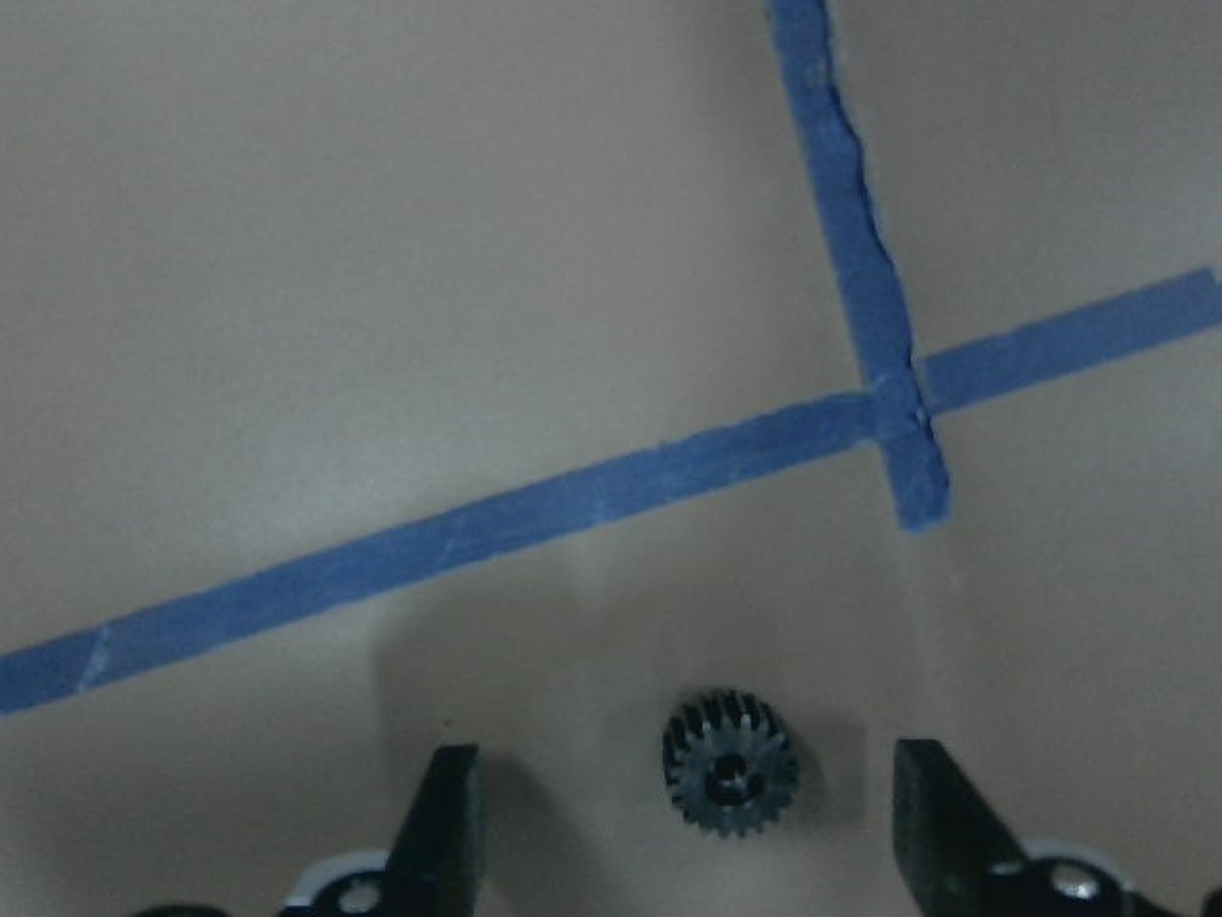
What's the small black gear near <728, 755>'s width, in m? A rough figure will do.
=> Looks like 0.02 m.
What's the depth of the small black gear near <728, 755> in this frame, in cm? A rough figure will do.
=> It's roughly 15 cm from the lens.
